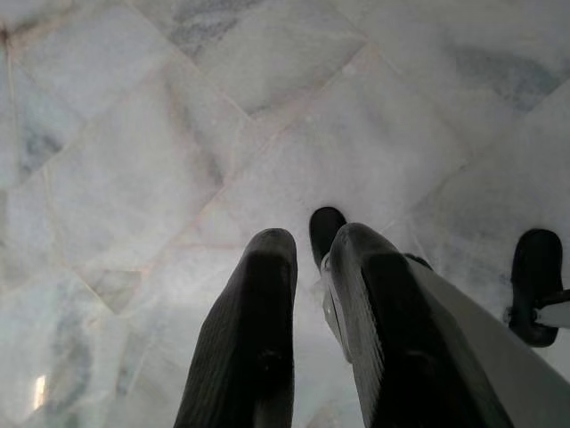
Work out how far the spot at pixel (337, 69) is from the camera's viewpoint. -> Close to 647 mm.
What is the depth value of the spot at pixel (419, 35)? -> Estimated at 631 mm.
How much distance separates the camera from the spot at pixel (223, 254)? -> It's 677 mm away.
